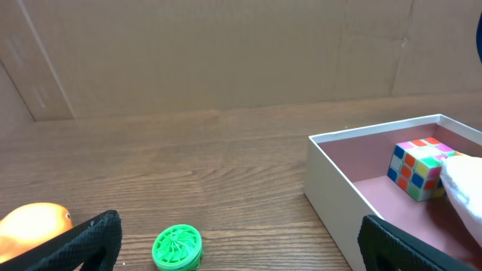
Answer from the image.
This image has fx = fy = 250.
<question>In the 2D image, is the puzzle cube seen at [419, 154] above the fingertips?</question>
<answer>yes</answer>
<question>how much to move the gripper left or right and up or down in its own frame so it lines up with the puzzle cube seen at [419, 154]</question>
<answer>right by 22 cm, down by 8 cm</answer>
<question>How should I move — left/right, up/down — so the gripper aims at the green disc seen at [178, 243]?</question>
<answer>left by 6 cm, down by 14 cm</answer>
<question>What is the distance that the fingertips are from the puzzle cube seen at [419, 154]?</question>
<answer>30 cm</answer>
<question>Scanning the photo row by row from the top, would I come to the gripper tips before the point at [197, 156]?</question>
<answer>no</answer>
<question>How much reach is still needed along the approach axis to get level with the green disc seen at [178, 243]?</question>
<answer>11 cm</answer>
